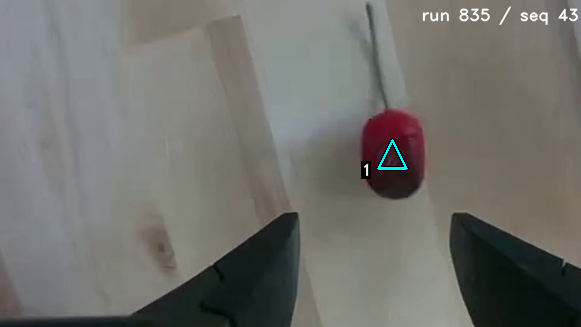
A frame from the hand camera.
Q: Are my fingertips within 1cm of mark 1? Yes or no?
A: No
